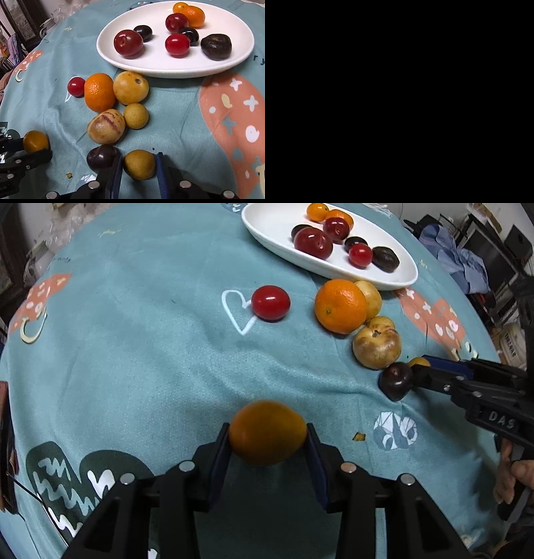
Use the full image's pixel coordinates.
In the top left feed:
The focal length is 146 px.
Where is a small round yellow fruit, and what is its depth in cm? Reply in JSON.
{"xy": [136, 115], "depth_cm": 14.0}
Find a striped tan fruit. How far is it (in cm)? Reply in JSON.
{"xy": [106, 126], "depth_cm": 12.7}
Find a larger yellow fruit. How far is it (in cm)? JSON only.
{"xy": [131, 87], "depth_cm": 14.4}
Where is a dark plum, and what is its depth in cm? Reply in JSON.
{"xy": [102, 157], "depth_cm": 12.2}
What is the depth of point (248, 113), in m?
0.12
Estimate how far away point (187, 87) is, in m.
0.16
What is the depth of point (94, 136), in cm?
13.1
